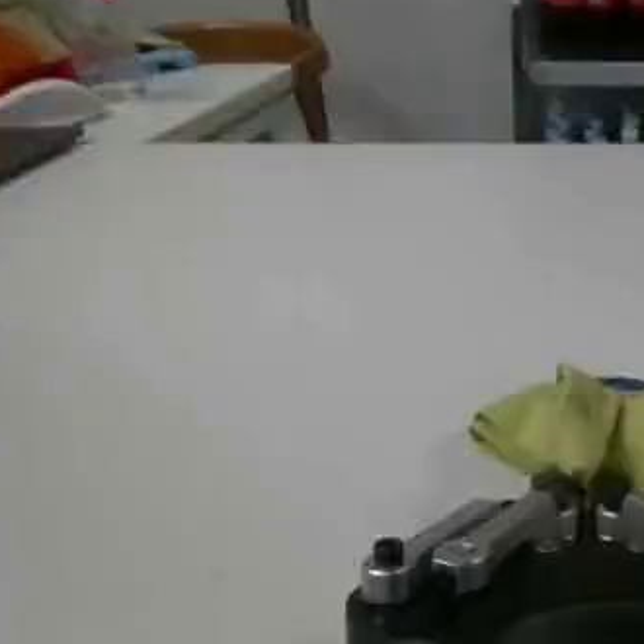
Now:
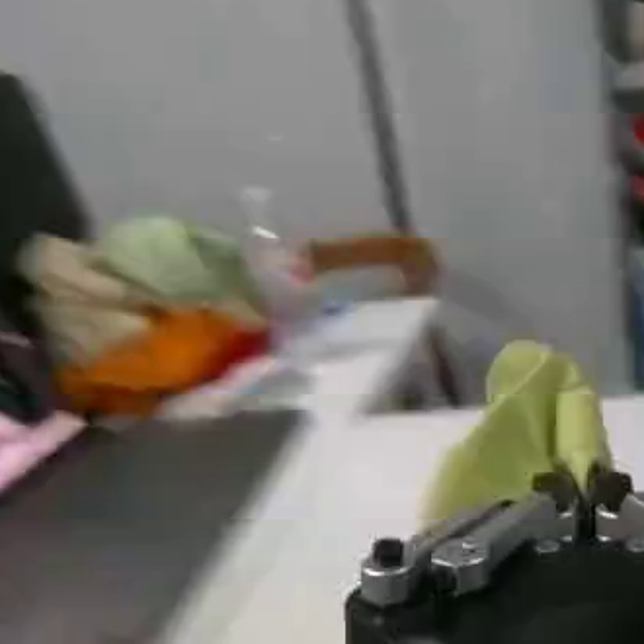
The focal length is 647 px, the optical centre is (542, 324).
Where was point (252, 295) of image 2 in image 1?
[52, 18]
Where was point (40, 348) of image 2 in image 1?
out of view
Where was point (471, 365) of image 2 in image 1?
hidden
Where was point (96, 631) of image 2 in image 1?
out of view
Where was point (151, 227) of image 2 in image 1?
out of view
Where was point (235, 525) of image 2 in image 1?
out of view
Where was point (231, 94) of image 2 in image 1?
out of view
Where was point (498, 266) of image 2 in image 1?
[405, 83]
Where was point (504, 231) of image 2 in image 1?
[412, 43]
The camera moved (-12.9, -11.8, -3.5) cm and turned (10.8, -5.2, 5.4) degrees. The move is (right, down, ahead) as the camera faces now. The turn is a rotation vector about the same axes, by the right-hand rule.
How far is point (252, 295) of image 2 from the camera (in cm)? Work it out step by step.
Match in image 1: (52, 18)
Lens distortion: small
With the camera's turn undone = (52, 18) rotated by (-10.8, 5.2, -5.4) degrees = (146, 208)
Shift in x = 146 - 252 = -106 px
Pixels from centre = 146 - 542 = -396 px
Depth = (focal length * move right - pixels from centre * move ahead) / shift = (647 * (-12.9) - (-396) * (-3.5)) / (-106) = (-8346.3 - 1386) / (-106) = -9732.3 / (-106) = 91.8 cm
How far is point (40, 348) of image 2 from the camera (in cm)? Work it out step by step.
Match in image 1: out of view, so can't triangulate
Depth ≈ 78.7 cm
